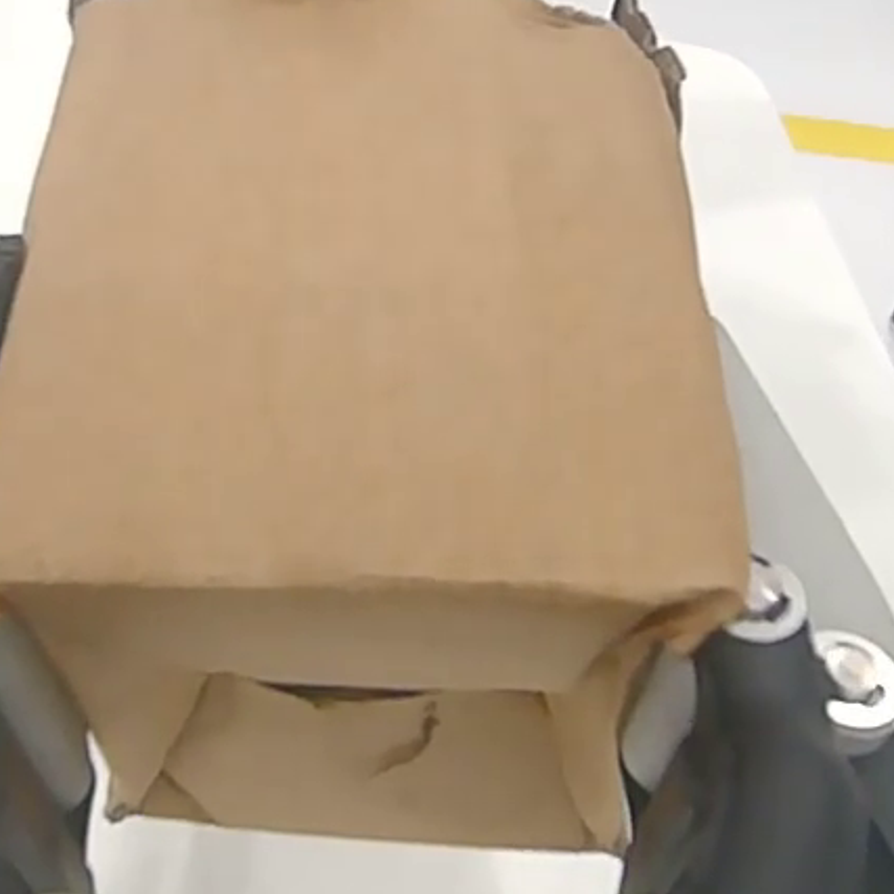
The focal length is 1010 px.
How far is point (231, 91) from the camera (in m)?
0.121
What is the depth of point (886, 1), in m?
2.033
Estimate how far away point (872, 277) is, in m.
1.442
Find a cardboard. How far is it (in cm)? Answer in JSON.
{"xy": [350, 480], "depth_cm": 8.8}
